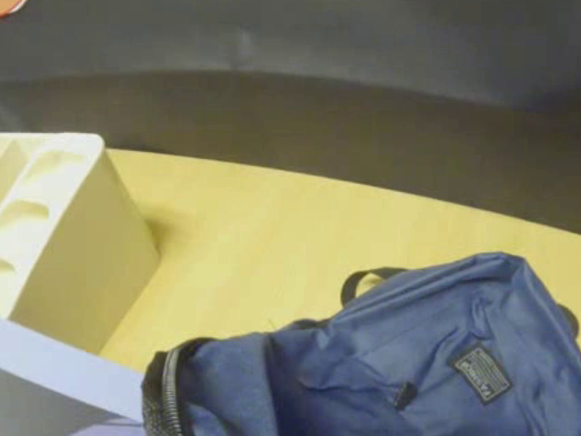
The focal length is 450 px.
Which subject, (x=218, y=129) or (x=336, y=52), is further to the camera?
(x=218, y=129)

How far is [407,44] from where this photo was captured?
0.391 metres

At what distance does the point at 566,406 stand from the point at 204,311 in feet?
1.248

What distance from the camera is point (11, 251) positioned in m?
0.391

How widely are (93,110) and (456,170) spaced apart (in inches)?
23.01

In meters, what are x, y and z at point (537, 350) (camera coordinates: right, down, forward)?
(0.197, 0.105, 0.302)

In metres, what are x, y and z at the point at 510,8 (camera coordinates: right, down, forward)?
(0.184, -0.213, 0.314)

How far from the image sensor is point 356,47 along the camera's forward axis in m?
0.419

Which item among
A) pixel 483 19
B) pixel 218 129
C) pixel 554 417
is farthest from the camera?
pixel 218 129

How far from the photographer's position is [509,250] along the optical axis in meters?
0.483

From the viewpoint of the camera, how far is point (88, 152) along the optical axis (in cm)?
42.5

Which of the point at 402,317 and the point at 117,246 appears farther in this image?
the point at 117,246

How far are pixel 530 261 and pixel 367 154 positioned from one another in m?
0.235

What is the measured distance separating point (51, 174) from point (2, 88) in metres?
0.545

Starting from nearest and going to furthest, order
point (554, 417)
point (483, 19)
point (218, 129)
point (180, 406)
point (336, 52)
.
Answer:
point (180, 406)
point (554, 417)
point (483, 19)
point (336, 52)
point (218, 129)

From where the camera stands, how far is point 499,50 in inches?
13.65

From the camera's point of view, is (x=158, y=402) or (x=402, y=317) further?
(x=402, y=317)

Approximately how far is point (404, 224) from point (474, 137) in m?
0.156

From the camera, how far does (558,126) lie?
0.367m

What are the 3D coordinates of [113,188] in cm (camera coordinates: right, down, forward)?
(-18.2, -4.2, 44.6)

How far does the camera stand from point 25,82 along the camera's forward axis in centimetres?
73.1

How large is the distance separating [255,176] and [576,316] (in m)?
0.463

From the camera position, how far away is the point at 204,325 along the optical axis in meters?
0.472
